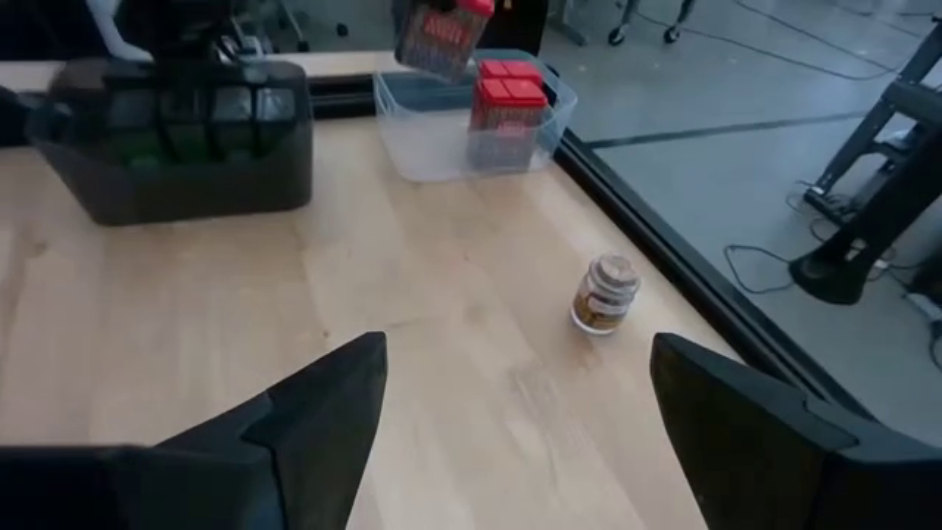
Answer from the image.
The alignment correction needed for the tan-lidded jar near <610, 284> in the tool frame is 9 cm right and 8 cm down.
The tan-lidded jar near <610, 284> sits 25 cm from the gripper's fingertips.
